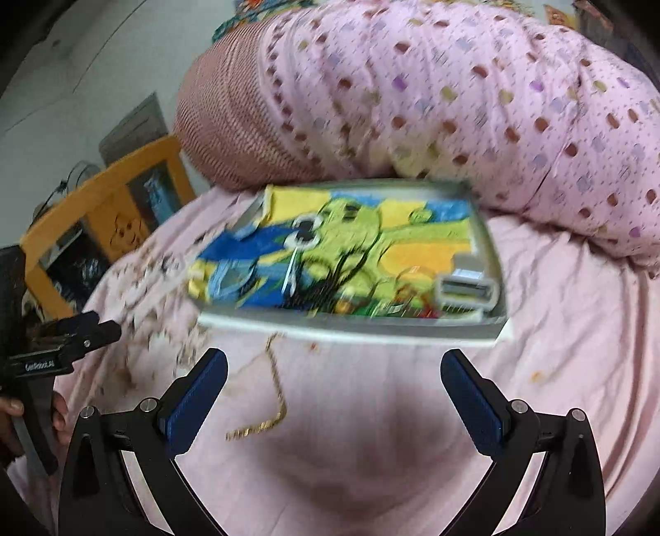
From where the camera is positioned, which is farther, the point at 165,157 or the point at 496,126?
the point at 165,157

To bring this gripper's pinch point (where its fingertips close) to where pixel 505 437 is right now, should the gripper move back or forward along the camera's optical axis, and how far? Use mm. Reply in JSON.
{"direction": "back", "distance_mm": 77}

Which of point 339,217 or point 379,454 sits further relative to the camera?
point 339,217

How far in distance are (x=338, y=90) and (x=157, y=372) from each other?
426 millimetres

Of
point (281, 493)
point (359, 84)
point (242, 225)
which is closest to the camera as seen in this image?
point (281, 493)

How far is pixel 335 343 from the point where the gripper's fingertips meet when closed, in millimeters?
106

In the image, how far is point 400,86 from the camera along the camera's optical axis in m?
0.237

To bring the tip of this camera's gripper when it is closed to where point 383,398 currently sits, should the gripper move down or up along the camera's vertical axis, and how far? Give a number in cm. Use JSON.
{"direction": "down", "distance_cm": 5.8}

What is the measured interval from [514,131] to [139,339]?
0.515 m

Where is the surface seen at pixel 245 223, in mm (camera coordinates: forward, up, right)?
(391, 89, -142)

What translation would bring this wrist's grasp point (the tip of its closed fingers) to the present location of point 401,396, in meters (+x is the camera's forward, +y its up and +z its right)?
(0.050, -0.057, 0.054)

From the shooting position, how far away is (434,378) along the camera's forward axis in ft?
0.603

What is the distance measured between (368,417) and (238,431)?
109 millimetres

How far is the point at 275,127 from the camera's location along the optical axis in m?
0.347

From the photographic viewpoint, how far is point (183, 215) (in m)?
0.486

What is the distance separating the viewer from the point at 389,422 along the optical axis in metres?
0.165

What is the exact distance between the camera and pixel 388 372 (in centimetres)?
19.8

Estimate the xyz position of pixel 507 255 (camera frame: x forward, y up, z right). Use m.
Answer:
(0.263, 0.029, 0.221)

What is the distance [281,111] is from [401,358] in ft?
1.218

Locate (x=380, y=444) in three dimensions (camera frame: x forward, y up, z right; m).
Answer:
(0.153, -0.121, 0.035)

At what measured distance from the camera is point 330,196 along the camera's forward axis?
402 mm

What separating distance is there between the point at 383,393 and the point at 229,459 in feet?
0.459

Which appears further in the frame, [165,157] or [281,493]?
[165,157]

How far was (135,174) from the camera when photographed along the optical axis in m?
0.402

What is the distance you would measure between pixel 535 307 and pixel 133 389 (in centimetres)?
45.7

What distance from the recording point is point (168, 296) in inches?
11.52

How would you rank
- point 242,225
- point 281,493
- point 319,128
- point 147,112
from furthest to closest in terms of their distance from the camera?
point 147,112, point 242,225, point 319,128, point 281,493
